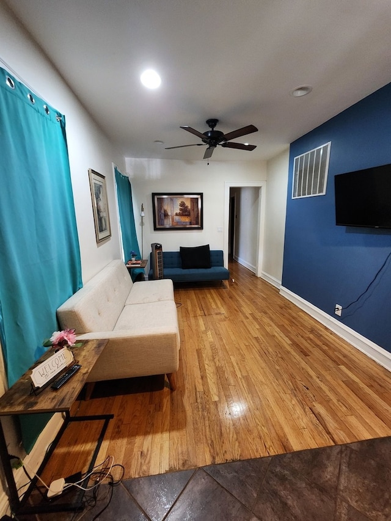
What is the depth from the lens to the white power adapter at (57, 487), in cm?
105.8
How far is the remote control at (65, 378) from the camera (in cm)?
105.9
